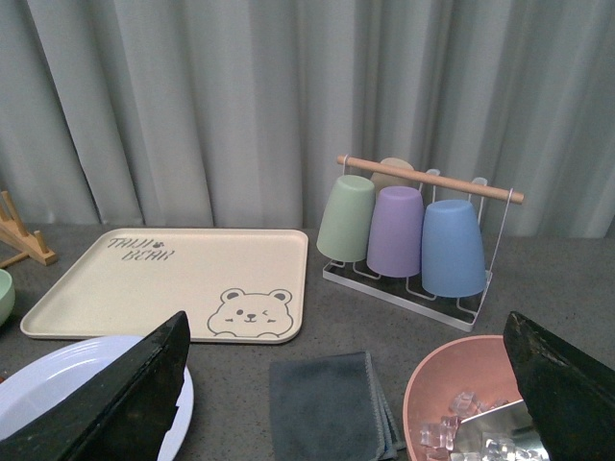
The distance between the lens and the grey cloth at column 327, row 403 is 40 cm.
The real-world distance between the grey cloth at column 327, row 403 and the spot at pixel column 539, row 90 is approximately 59 cm.
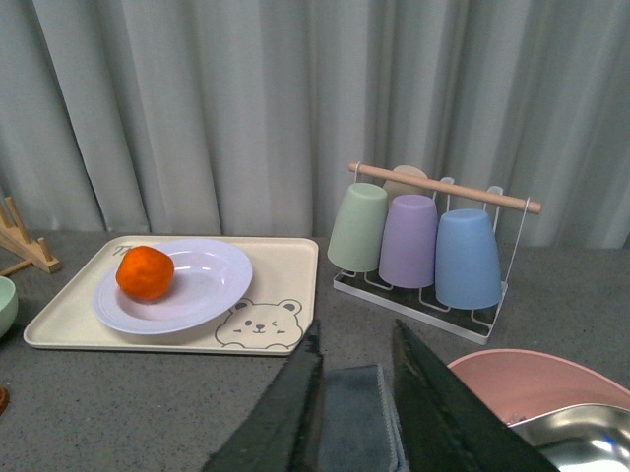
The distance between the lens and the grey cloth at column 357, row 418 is 40 cm.
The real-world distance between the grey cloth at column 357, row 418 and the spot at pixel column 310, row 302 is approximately 20 cm.
